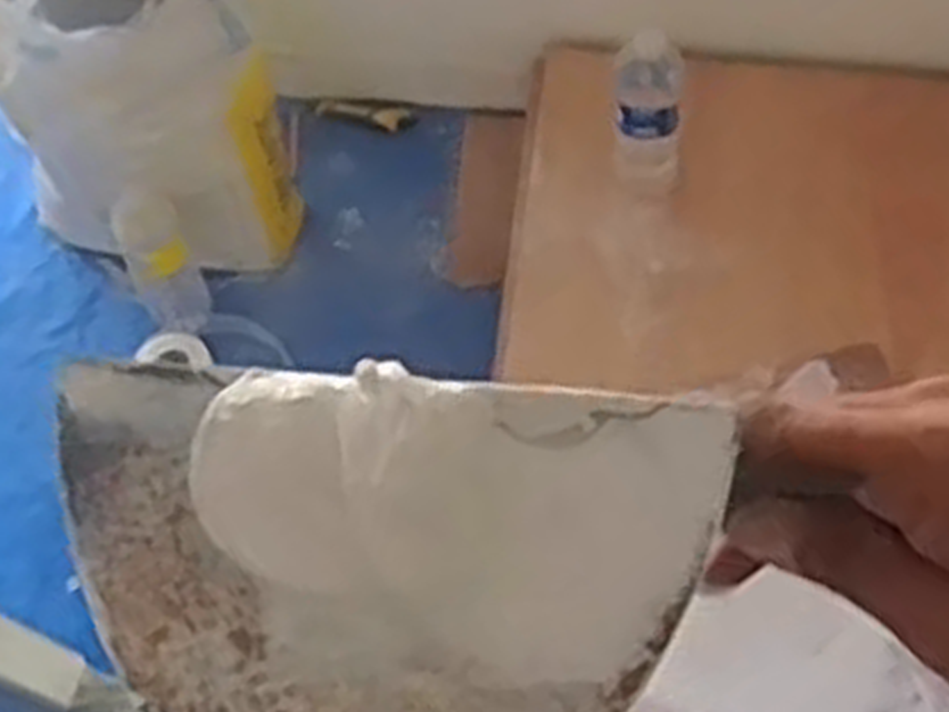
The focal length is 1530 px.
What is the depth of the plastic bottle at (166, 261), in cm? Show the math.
Endpoints: (131, 189), (192, 334)
True size ~ 18.7 cm
Size in pixels = sqrt((192 - 131)**2 + (334 - 189)**2) = 157 px
Distance = focal length * true size / size in pixels = 1530 * 18.7 / 157 = 182.2 cm
